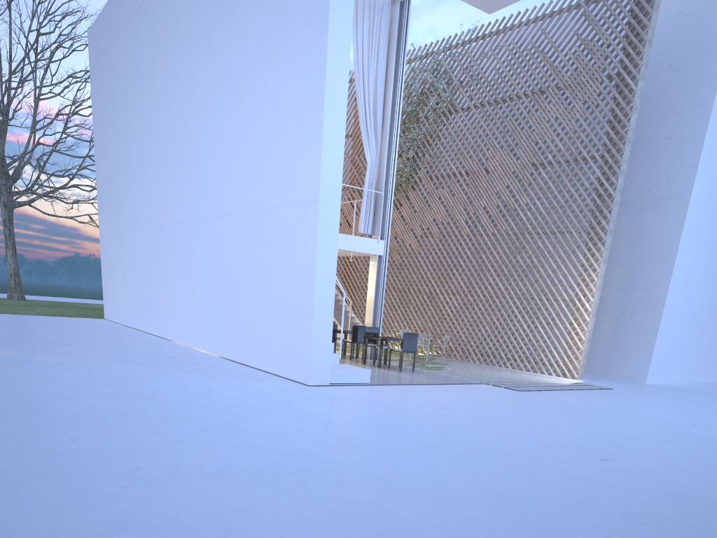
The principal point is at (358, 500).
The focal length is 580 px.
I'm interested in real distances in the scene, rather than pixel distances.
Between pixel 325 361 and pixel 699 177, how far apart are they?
531 cm

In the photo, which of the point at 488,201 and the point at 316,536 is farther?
the point at 488,201

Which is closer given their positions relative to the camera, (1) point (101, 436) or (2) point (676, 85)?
(1) point (101, 436)

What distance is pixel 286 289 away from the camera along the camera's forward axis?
4878 millimetres

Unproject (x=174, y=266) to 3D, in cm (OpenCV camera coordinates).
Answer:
(-227, -289, 711)

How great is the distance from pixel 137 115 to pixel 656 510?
8.41 m

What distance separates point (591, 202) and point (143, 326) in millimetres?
6220

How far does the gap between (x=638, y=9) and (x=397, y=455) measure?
21.2 ft

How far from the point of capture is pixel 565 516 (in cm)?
217

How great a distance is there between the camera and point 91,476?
216cm

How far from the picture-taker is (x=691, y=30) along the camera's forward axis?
21.4 feet

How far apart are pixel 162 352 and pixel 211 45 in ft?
9.60

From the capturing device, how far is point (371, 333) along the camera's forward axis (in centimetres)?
677

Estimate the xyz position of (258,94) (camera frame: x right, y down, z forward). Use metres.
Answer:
(-0.85, -3.44, 4.88)

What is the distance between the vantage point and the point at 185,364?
544 centimetres

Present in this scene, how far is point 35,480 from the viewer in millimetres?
2069

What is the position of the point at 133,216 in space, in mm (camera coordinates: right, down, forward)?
(-3246, -4092, 8306)

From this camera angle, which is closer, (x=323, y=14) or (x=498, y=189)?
(x=323, y=14)

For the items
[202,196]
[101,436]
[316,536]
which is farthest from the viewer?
[202,196]

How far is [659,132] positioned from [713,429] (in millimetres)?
4741

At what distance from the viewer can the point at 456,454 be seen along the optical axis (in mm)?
2945

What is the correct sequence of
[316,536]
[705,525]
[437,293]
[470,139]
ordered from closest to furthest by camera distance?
[316,536]
[705,525]
[470,139]
[437,293]

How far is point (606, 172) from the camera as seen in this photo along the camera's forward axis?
656cm
